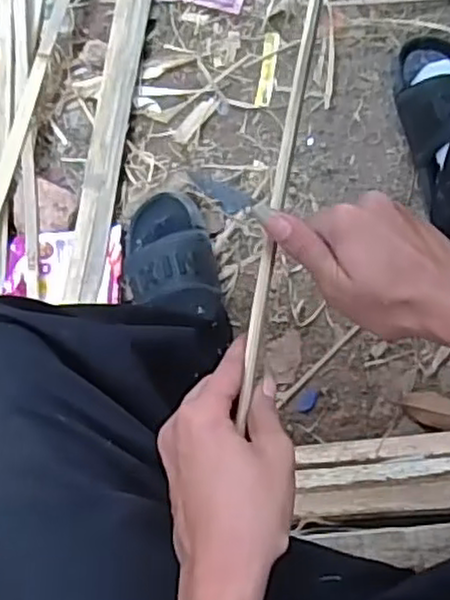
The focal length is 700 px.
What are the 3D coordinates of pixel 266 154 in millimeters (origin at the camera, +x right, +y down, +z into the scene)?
(51, -178, 857)

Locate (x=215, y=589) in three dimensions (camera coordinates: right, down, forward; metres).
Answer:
(-0.004, 0.138, 0.341)

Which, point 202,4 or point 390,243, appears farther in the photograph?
point 202,4

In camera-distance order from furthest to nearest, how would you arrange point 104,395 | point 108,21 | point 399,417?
1. point 108,21
2. point 399,417
3. point 104,395

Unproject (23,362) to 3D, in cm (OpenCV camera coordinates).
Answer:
(-11.1, 3.4, 39.4)

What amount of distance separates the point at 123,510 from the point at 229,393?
0.285ft

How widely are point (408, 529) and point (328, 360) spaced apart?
0.352m

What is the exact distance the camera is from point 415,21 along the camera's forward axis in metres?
0.833

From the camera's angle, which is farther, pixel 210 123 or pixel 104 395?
pixel 210 123

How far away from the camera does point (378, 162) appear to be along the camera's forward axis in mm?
838

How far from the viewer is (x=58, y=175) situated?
0.908 m

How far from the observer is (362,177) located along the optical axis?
84.3cm

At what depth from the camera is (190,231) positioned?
824mm

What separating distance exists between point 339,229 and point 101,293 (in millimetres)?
494

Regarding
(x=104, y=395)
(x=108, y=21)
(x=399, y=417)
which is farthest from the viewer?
(x=108, y=21)

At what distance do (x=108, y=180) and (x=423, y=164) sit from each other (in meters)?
0.378

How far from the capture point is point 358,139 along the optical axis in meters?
0.843

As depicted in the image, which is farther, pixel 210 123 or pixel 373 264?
pixel 210 123

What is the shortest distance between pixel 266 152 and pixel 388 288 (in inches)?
19.15

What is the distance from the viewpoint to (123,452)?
0.400m

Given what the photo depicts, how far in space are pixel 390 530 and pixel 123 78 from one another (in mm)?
624

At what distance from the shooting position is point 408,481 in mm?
594

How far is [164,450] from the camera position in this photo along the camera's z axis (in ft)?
1.271
